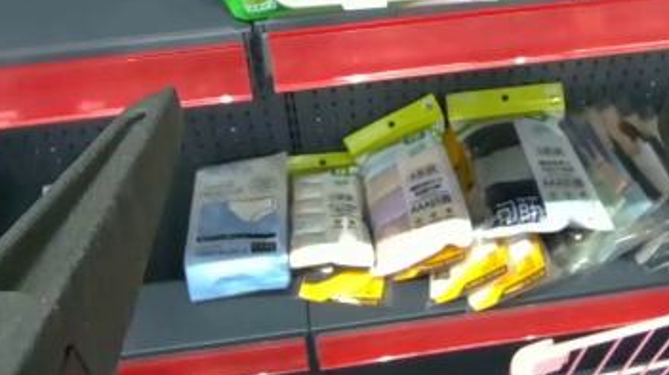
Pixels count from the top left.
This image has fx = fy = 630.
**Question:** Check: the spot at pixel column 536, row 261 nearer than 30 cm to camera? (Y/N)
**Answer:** N

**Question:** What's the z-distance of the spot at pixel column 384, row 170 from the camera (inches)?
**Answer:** ~31.2 in

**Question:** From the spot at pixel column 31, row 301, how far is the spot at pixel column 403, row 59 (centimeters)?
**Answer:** ~35.7 cm

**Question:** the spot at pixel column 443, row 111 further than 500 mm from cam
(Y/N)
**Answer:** Y

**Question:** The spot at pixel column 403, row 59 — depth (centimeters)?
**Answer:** ~41.5 cm

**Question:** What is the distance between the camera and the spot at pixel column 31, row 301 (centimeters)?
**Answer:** ~8.3 cm

